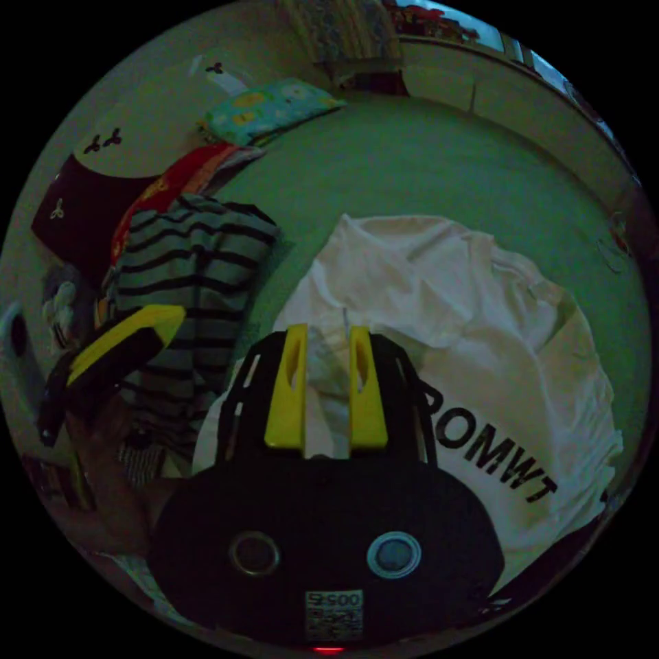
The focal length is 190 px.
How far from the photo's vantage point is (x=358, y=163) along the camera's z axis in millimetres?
355

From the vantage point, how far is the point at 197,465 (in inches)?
9.91

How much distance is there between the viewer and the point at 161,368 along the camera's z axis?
0.703ft

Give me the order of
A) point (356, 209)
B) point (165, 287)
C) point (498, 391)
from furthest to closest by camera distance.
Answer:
point (356, 209), point (165, 287), point (498, 391)

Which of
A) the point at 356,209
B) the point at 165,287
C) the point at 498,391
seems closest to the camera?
the point at 498,391

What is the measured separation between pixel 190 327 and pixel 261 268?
0.509ft

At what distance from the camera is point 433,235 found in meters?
0.243

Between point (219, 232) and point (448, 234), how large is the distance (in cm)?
33.9

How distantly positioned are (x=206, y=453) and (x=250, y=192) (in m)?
0.615

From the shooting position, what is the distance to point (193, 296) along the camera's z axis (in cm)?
21.5

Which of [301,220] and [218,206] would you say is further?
[301,220]

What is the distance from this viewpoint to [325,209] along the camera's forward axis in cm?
31.9

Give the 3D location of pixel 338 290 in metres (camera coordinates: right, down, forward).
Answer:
(0.011, -0.060, 0.255)

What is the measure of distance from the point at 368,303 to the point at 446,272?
121mm

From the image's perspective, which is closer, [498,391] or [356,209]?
[498,391]

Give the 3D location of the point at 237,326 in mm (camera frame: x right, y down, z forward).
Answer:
(-141, -13, 272)

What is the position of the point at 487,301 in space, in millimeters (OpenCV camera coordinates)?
(206, -45, 201)

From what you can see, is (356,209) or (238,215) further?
(356,209)

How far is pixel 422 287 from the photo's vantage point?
9.14 inches

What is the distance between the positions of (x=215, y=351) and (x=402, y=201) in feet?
1.335

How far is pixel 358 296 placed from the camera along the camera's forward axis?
24.6 cm

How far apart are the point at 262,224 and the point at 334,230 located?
0.363 feet

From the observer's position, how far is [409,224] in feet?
0.826
